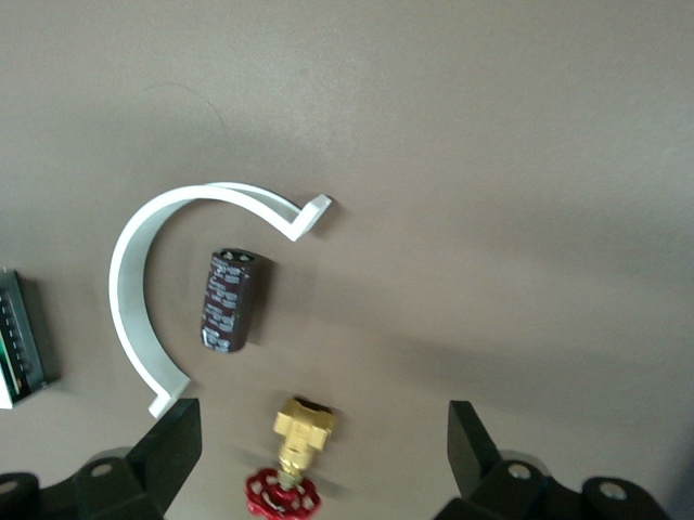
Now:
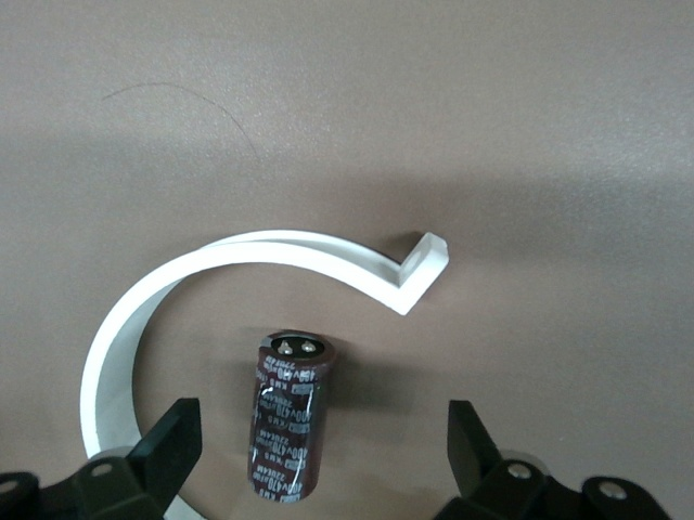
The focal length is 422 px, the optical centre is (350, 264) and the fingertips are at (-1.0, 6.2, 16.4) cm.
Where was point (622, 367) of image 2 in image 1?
[448, 286]
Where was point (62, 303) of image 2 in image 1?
[107, 216]
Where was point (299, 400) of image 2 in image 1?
[230, 286]
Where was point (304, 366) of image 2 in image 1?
[234, 265]
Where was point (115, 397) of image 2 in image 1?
[130, 274]
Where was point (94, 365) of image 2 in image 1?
[119, 252]
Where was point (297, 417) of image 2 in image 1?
[227, 297]
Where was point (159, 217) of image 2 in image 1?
[168, 167]
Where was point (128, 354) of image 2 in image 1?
[141, 252]
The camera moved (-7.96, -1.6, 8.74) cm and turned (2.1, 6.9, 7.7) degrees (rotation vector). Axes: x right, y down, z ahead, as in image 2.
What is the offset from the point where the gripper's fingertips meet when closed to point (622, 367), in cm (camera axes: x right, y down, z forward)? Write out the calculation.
Match in image 1: (448, 286)
Lens distortion: small
With the camera's turn undone = (448, 286) rotated by (-2.1, -6.9, -7.7) degrees = (399, 291)
Shift in x = 399 - 622 = -223 px
Pixels from centre = 399 - 350 = 49 px
Depth = (focal length × move right - pixels from centre × move ahead) / shift = (422 × (-7.96) - 49 × 8.74) / (-223) = (-3359.12 - 428.26) / (-223) = -3787.38 / (-223) = 17.0 cm
Right of the camera ≈ 11.1 cm
Down from the camera ≈ 4.2 cm
Offset = (right, down, depth) - fingertips = (11.1, 4.2, 17.0) - (-1.0, 6.2, 16.4) = (12.1, -2.0, 0.6) cm
Between the fingers? no
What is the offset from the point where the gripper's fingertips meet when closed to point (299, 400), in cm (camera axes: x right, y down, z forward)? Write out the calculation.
Match in image 1: (230, 286)
Lens distortion: small
With the camera's turn undone = (230, 286) rotated by (-2.1, -6.9, -7.7) degrees = (178, 323)
Shift in x = 178 - 299 = -121 px
Pixels from centre = 178 - 350 = -172 px
Depth = (focal length × move right - pixels from centre × move ahead) / shift = (422 × (-7.96) - (-172) × 8.74) / (-121) = (-3359.12 - (-1503.28)) / (-121) = -1855.84 / (-121) = 15.3 cm
Right of the camera = (x - centre x) × depth / focal length = (299 - 350) × 15.3 / 422 = -1.8 cm
Down from the camera = (y - centre y) × depth / focal length = (400 - 264) × 15.3 / 422 = 4.9 cm
Offset = (right, down, depth) - fingertips = (-1.8, 4.9, 15.3) - (-1.0, 6.2, 16.4) = (-0.8, -1.3, -1.1) cm
Between the fingers? maybe
